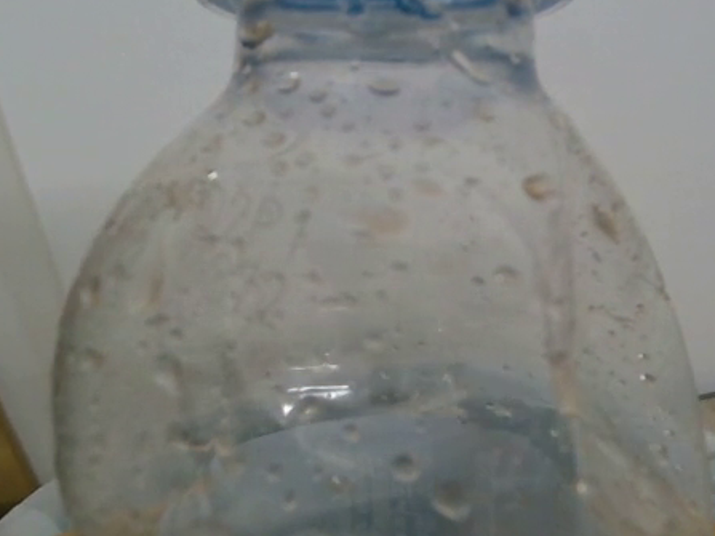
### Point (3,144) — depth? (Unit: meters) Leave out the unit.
0.34

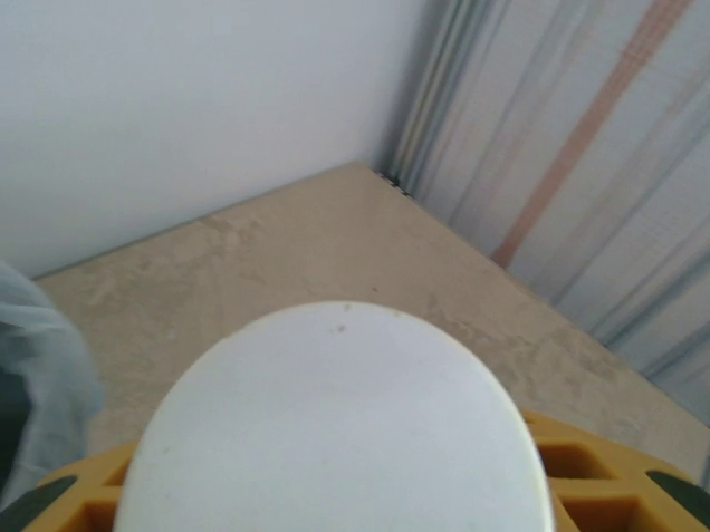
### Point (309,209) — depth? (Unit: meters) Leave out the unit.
0.72

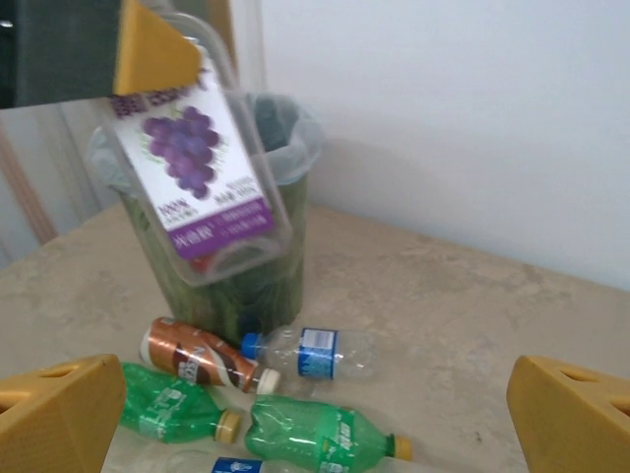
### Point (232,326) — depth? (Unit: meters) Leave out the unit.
0.47

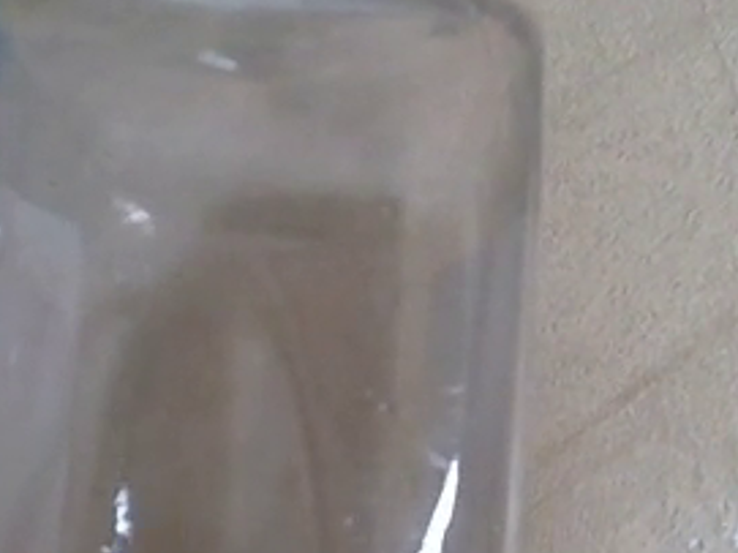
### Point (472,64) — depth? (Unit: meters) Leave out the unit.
0.08

